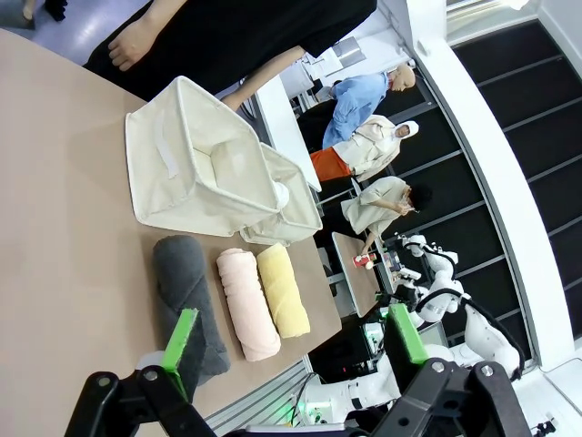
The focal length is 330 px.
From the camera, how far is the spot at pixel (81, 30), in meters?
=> Seen from the camera, the spot at pixel (81, 30) lies at a depth of 1.487 meters.
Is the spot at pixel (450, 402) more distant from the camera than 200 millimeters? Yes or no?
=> No.
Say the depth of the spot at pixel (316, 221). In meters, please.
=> The range from the camera to the spot at pixel (316, 221) is 0.990 meters.
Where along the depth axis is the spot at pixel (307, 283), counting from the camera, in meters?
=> The camera sees the spot at pixel (307, 283) at a depth of 1.046 meters.
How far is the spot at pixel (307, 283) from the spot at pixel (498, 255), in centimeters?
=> The direct distance between the spot at pixel (307, 283) and the spot at pixel (498, 255) works out to 366.1 centimeters.
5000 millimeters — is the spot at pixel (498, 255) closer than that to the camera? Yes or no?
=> Yes.
